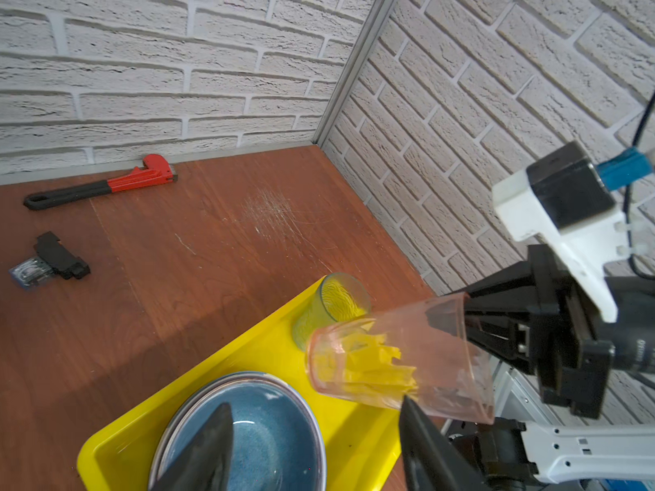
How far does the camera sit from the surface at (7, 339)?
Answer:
32 cm
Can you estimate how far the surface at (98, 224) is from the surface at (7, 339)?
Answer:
19 cm
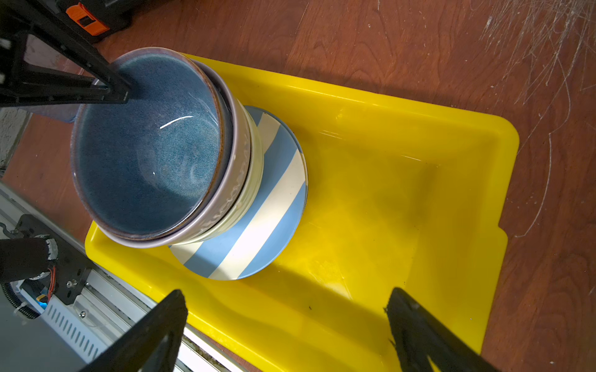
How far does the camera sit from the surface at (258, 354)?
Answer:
18 cm
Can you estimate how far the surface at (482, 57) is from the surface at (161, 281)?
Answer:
45 cm
